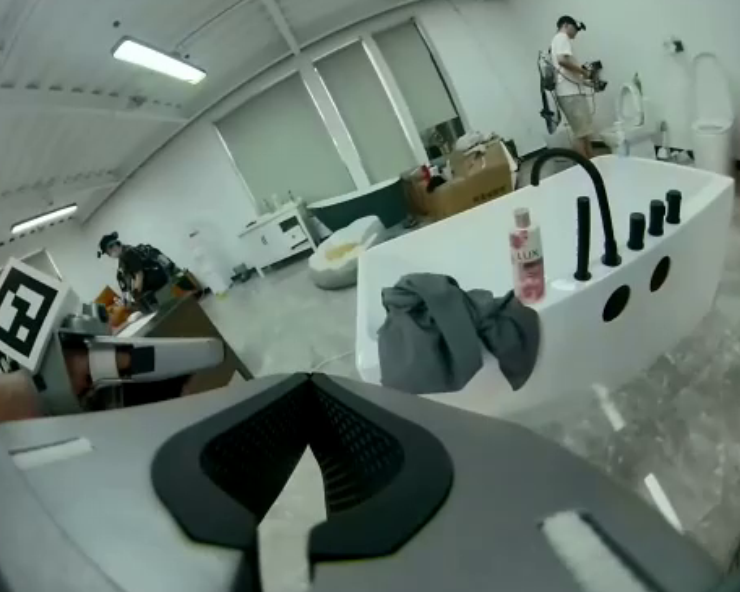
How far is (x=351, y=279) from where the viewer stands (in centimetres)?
213.8

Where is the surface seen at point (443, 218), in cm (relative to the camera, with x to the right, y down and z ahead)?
(70.5, -70.3, 221.7)

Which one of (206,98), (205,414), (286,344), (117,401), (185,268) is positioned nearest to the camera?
(205,414)

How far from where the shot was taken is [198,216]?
3070mm

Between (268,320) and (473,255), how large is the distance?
6.159ft

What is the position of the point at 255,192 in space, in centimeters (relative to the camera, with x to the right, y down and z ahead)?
(-168.5, -155.0, 315.7)

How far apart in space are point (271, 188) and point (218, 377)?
2.937 meters

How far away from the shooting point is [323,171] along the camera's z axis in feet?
10.322

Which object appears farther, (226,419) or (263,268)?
(263,268)

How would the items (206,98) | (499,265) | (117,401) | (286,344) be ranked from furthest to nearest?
1. (206,98)
2. (286,344)
3. (499,265)
4. (117,401)

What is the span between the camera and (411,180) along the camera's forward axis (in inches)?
100.65

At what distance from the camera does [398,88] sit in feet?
8.694

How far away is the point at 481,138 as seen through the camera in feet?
6.316

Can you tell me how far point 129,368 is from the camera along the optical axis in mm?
109

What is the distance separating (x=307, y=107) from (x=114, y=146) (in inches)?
115.57

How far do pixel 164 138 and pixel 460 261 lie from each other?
4.255 m

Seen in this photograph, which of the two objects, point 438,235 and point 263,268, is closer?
point 438,235

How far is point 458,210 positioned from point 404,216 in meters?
0.911

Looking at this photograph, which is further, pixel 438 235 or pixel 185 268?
pixel 185 268

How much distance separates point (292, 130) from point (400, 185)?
1.726 meters

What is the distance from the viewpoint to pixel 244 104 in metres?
2.499

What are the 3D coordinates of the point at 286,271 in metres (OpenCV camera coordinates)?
(-1.119, -0.315, 3.143)

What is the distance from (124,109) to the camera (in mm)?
1229
